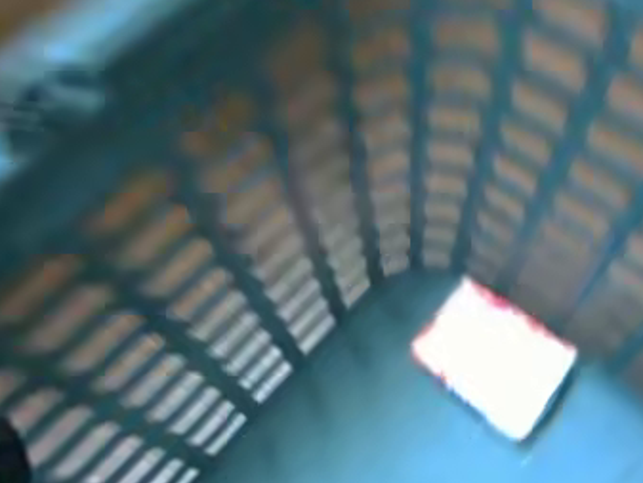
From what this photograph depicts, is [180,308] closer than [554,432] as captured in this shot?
Yes

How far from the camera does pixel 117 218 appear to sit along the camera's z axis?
19.2cm

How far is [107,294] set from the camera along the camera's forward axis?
0.208 m

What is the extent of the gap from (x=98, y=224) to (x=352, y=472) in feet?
0.693

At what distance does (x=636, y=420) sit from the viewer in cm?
32.5

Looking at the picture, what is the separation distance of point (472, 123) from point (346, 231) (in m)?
0.081

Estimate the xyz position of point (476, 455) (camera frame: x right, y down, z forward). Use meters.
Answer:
(0.083, 0.115, 0.329)

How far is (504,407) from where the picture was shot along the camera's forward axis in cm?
32.1

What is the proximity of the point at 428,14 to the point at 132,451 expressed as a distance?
0.217 m

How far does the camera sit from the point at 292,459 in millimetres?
341

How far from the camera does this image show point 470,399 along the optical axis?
1.074 ft

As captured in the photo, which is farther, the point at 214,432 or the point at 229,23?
the point at 214,432

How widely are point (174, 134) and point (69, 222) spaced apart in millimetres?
40

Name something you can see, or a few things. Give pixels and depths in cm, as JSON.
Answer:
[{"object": "red-and-white packet", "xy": [495, 356], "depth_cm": 33.2}]

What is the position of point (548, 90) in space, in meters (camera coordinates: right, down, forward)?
(0.089, -0.059, 0.236)

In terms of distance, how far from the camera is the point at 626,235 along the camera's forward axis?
0.257 m

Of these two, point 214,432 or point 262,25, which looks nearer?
point 262,25

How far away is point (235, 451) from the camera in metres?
0.345
